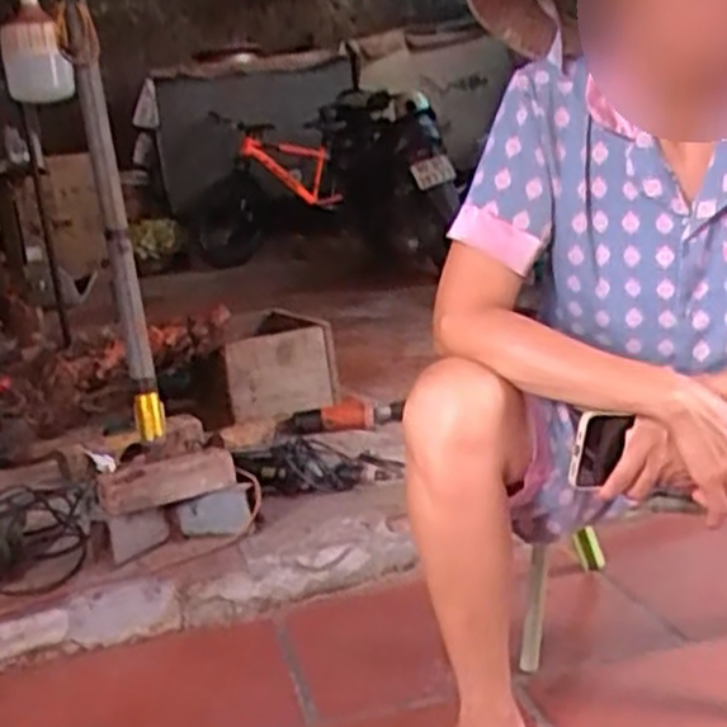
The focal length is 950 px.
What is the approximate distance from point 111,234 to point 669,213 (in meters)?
0.918

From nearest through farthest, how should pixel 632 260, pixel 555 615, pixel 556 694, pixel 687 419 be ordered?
pixel 687 419
pixel 632 260
pixel 556 694
pixel 555 615

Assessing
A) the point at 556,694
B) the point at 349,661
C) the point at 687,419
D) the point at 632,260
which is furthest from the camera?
the point at 349,661

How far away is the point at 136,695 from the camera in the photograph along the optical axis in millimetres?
1347

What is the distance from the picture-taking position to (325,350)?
2.330m

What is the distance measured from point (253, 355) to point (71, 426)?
1.629 ft

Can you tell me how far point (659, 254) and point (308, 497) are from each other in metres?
0.963

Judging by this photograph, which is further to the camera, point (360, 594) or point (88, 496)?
point (88, 496)

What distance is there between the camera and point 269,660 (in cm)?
135.8

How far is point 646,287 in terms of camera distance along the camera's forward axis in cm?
99.6

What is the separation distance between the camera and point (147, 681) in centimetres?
137.8

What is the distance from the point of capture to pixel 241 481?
158.8 cm

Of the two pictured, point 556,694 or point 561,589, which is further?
point 561,589

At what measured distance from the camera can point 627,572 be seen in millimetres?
1621

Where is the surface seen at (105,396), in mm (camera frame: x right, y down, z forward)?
(-632, 81, 2308)

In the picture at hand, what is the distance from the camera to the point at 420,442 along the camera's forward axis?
0.904m

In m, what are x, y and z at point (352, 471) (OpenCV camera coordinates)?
(-0.022, 0.203, 1.791)

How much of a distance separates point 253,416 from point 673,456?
1.433 meters

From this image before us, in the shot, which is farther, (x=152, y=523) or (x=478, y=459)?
(x=152, y=523)

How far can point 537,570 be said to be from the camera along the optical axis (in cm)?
127.9

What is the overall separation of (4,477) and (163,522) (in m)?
0.715

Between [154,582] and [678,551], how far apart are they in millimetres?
856

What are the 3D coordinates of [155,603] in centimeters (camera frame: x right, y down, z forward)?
(-32.1, 36.9, 146.4)
